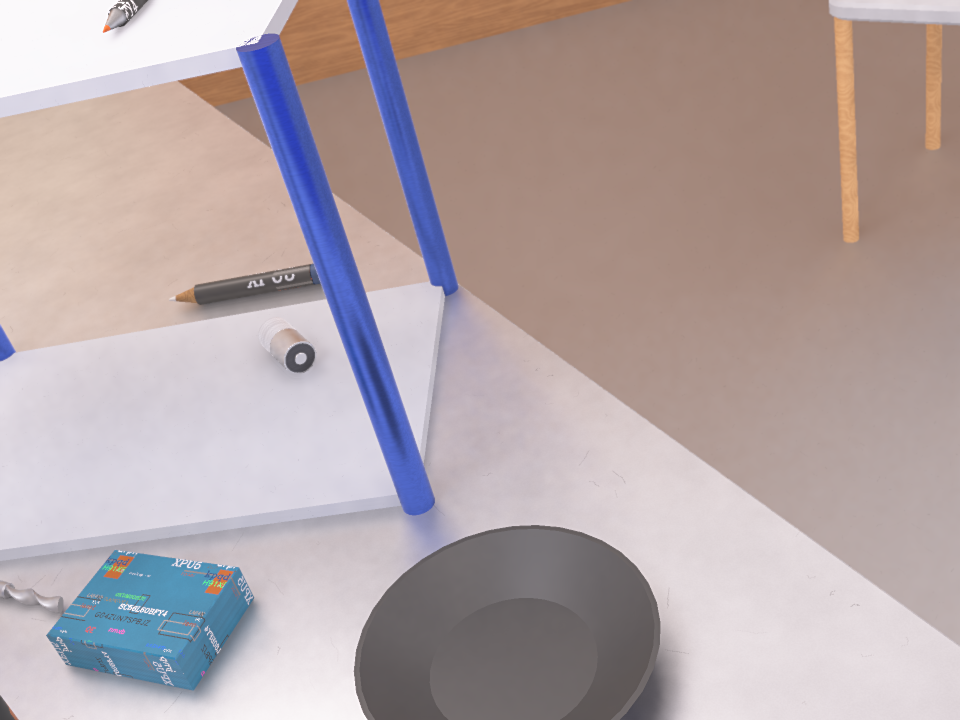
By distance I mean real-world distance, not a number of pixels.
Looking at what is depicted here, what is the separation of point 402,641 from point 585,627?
9.6 cm

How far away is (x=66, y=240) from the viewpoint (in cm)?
113.5

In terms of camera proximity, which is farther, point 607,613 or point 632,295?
point 632,295

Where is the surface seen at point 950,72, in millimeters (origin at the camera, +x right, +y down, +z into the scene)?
(1078, -659, 2539)

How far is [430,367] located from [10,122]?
985 millimetres

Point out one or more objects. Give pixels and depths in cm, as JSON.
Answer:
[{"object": "battery", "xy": [287, 345], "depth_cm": 80.5}, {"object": "marker", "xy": [250, 285], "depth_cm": 93.8}]

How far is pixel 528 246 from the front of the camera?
2330mm

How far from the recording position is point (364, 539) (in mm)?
671

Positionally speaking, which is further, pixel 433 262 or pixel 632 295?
pixel 632 295

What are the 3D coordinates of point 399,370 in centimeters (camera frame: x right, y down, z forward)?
(-5.8, 0.7, 79.2)

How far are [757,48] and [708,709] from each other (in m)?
2.640

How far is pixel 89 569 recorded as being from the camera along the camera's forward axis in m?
0.706

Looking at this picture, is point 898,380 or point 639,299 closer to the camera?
point 898,380

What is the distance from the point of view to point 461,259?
2.349m

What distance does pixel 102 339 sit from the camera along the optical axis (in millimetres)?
928

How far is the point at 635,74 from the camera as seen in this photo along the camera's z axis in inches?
115.67

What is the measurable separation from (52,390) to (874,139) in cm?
196.3

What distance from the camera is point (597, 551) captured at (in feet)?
1.933
